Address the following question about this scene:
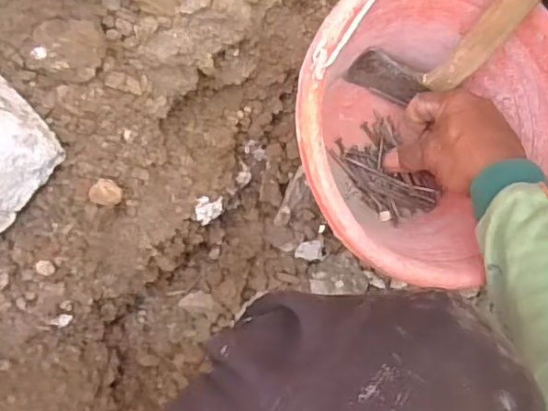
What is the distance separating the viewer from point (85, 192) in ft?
1.50

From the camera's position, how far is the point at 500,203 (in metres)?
0.38

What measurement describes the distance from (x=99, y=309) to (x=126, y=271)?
4.1 cm

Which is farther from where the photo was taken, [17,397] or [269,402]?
[17,397]

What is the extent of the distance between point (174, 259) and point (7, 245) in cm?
11.9

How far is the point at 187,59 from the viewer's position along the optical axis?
43.6cm

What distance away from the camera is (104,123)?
1.445ft

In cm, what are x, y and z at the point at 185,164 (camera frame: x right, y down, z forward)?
(-6.5, -3.3, 49.1)

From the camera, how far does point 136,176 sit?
469 mm

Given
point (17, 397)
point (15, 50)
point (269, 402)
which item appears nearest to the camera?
point (269, 402)

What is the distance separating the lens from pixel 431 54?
51.9cm

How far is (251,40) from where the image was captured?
468mm

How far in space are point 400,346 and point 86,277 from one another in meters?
0.34

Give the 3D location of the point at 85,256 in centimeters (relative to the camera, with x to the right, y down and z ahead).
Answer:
(-13.6, 3.8, 48.6)

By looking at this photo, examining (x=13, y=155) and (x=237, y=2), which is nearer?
(x=13, y=155)

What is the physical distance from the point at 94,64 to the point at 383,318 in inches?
11.31

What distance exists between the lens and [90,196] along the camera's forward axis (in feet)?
1.49

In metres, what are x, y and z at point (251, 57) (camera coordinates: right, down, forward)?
(-0.014, -0.119, 0.483)

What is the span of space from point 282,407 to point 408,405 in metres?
0.04

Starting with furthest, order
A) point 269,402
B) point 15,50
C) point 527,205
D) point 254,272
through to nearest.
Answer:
point 254,272 → point 15,50 → point 527,205 → point 269,402

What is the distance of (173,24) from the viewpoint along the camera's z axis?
1.388ft

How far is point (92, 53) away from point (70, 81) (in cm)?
2.5

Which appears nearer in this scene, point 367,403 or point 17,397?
point 367,403
